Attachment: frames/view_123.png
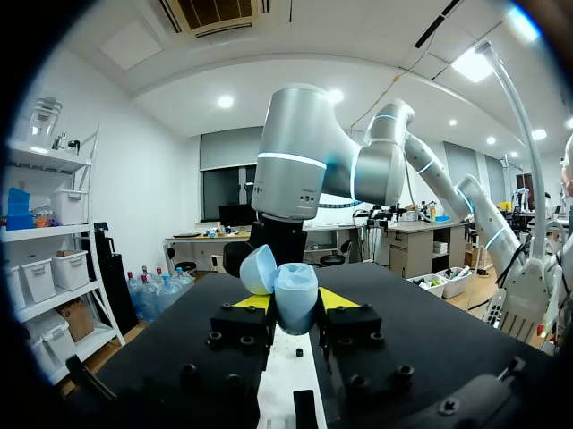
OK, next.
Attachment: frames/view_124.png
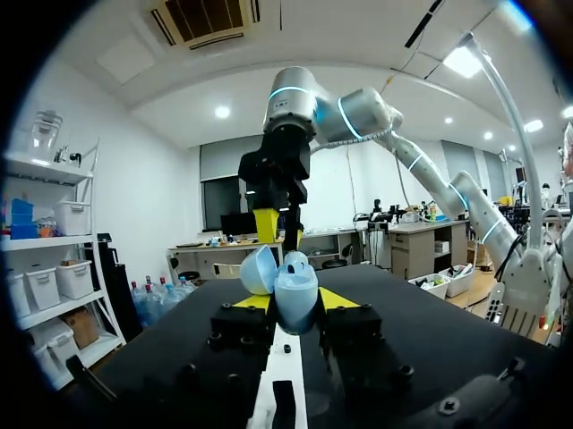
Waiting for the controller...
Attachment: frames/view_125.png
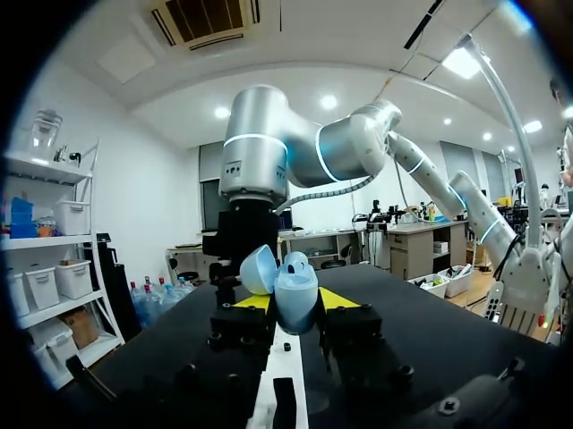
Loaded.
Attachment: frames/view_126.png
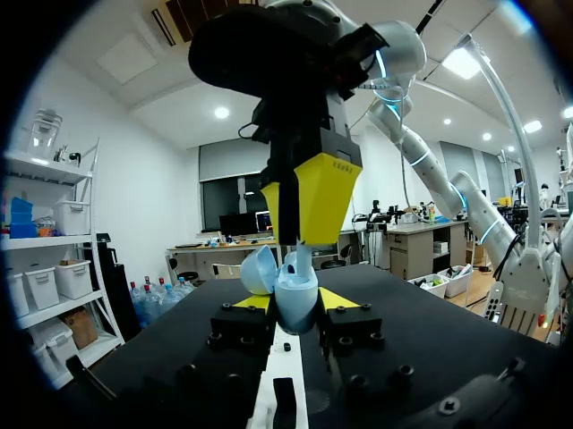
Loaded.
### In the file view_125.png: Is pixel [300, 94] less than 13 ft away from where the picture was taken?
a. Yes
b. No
a.

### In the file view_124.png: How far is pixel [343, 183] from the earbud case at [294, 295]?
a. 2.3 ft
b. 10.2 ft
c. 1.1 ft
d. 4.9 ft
b.

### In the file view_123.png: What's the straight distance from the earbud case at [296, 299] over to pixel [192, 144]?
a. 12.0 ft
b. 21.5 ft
a.

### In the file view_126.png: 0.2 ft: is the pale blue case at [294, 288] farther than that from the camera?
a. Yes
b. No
a.

